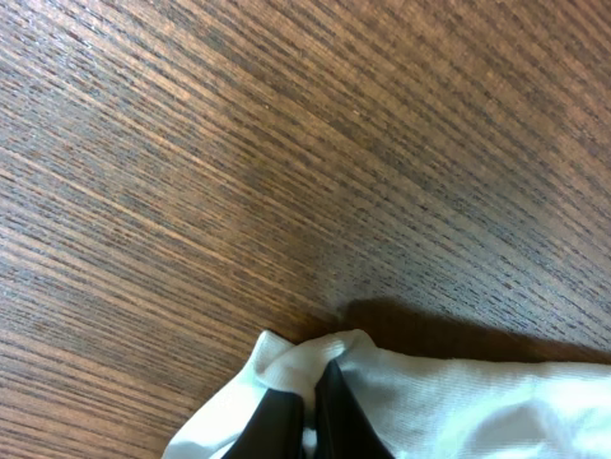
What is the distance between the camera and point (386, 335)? Looks like 9.8cm.
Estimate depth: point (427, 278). 9.4cm, roughly.
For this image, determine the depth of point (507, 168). It's roughly 8.8cm from the lens.
